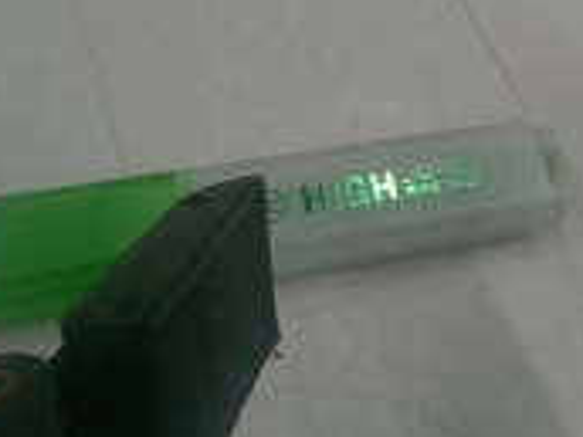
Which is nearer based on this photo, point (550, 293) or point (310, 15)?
point (550, 293)

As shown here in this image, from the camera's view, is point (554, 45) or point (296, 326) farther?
point (554, 45)

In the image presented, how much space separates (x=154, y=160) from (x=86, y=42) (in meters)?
0.036

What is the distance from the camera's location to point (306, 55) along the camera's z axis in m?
0.180

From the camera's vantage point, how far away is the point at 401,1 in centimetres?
18.7

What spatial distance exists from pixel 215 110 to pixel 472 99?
6.0 centimetres

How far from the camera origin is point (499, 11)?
18.6 centimetres

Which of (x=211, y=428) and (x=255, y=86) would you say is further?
(x=255, y=86)

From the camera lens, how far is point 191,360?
0.078 metres

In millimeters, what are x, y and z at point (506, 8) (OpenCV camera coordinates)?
(57, -56, 187)

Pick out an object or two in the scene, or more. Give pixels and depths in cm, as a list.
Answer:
- highlighter (388, 208): 14.7 cm

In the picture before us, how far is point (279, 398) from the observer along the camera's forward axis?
0.477ft

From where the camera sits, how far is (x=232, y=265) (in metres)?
0.089

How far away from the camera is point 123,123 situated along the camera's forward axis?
17.2cm

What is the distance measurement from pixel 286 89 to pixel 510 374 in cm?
8.2

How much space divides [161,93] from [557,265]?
0.097 metres

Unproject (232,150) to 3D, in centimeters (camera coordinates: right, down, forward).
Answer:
(-1.2, -1.5, 16.9)

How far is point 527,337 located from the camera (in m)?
0.149
